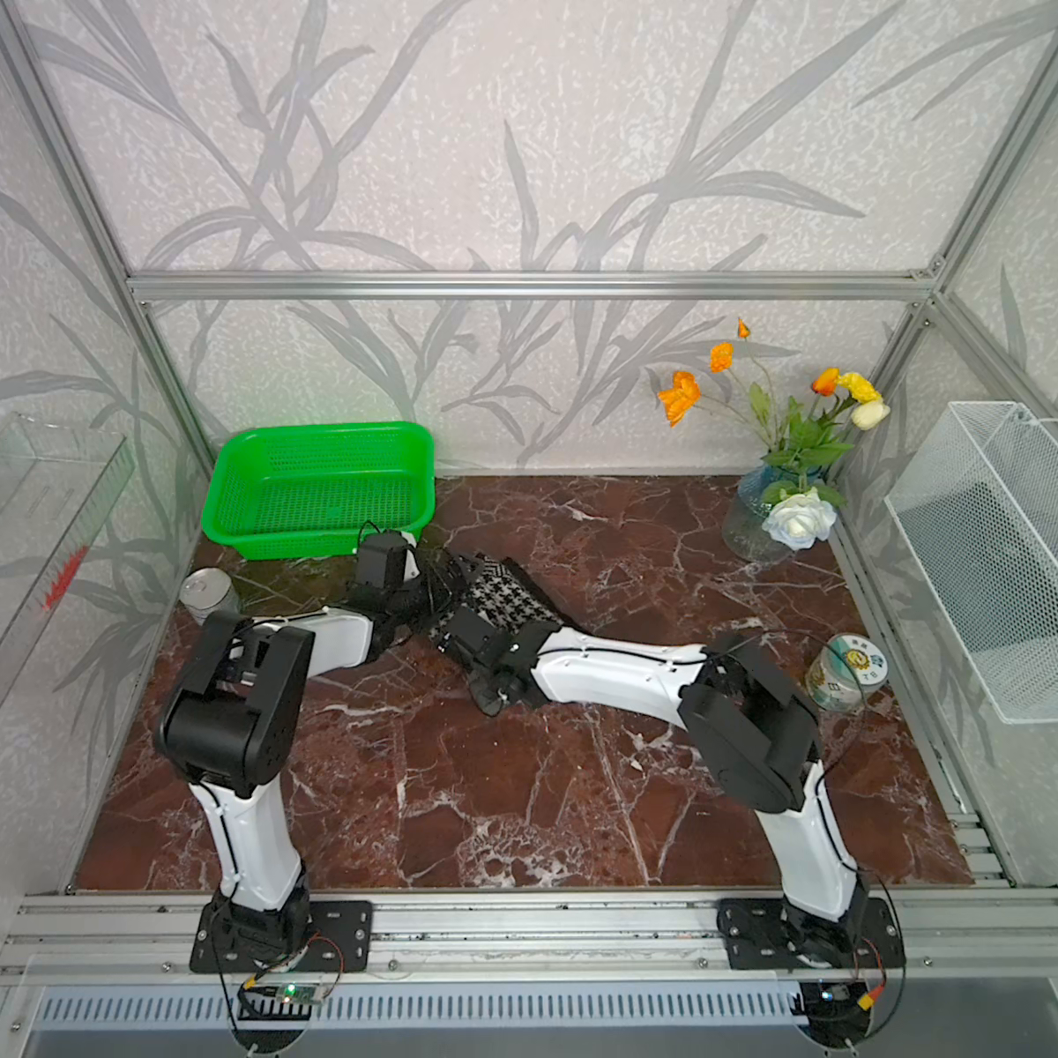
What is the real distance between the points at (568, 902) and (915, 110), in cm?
106.9
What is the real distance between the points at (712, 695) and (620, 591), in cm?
55.4
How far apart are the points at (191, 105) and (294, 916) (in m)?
0.942
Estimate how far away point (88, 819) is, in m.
0.884
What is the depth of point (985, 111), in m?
0.808
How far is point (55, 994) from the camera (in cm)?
71.8
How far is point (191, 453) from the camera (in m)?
1.186
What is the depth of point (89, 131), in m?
0.815
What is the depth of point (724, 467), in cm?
128.2
